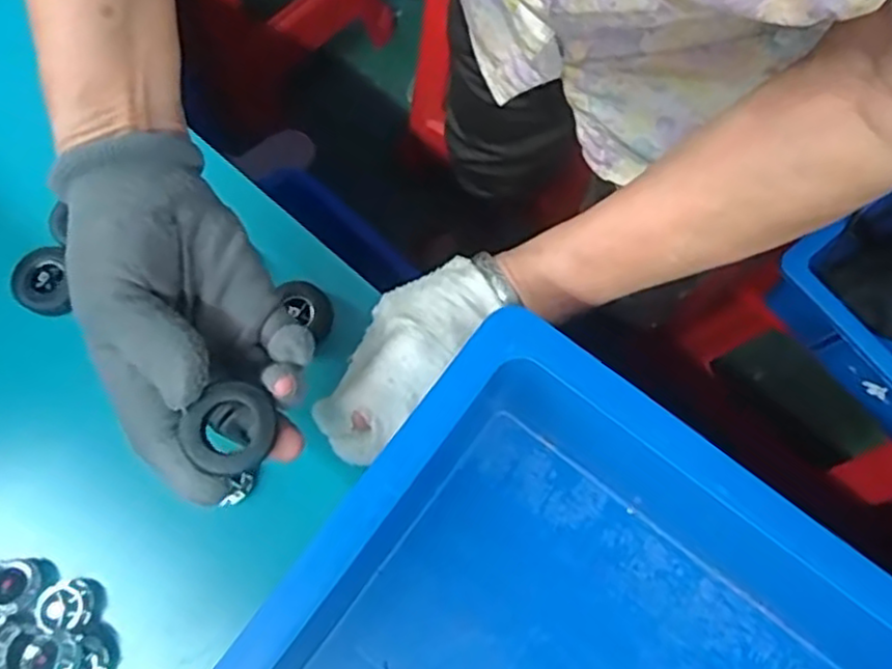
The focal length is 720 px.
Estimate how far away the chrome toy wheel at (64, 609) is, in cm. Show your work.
Opposite edges: (35, 606), (103, 606)
Physical span ~ 3.4 cm
Span in pixels = 103 - 35 = 68 px
Distance from the camera = focal length * physical span / span in pixels = 720 * 3.4 / 68 = 36.0 cm
